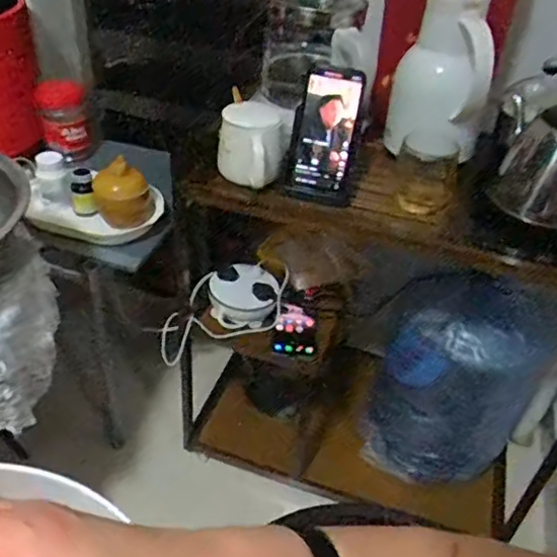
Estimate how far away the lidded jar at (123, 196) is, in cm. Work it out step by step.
Opposite edges: (103, 169), (142, 224)
Physical span ≈ 12.0 cm
Span in the image = √((142 − 103)² + (224 − 169)²) = 67 px
Focal length ≈ 590 px
Distance from the camera = focal length × physical span ÷ span in the image = 590 × 12.0 ÷ 67 = 105.7 cm
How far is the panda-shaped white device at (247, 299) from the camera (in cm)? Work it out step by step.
Opposite edges: (208, 289), (279, 289)
Physical span ≈ 13.0 cm
Span in the image = 279 − 208 = 71 px
Distance from the camera = focal length × physical span ÷ span in the image = 590 × 13.0 ÷ 71 = 108.0 cm
